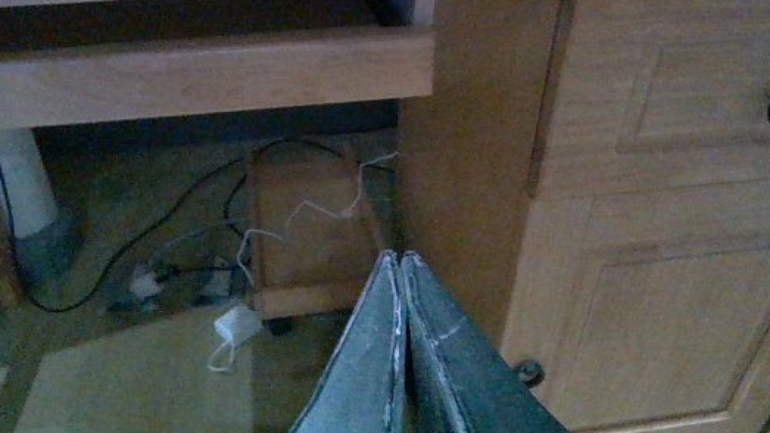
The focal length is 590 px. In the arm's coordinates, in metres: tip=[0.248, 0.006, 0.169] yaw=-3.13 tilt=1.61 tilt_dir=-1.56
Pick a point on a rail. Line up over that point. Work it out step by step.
Rail: pixel (156, 77)
Where the gripper would land: (392, 346)
Gap right in the picture: about -0.132 m
Gap up in the picture: about 0.269 m
Picture right, in the arm's axes = (cos(yaw), sin(yaw)) = (cos(-3.13), sin(-3.13)) = (-1.000, -0.012)
Picture up, in the arm's axes = (-sin(yaw), cos(yaw)) = (0.012, -1.000)
Move = gap right * picture right + gap up * picture up = -0.132 * (-1.000, -0.012) + 0.269 * (0.012, -1.000) = (0.135, -0.267) m
New position = tip + move = (0.248, 0.006) + (0.135, -0.267) = (0.383, -0.261) m
Length of the move = sqrt(0.135^2 + (-0.267)^2) = 0.299 m
Lined up before moving (within 0.02 m)? 0.299 >= 0.02, so no
